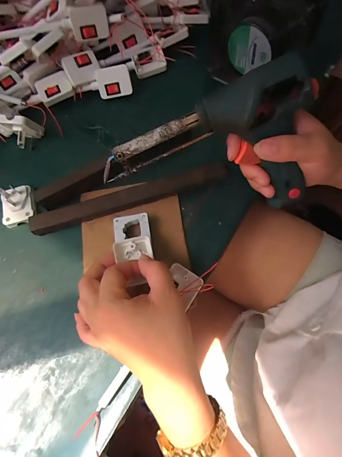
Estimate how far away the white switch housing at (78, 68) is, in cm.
37.0
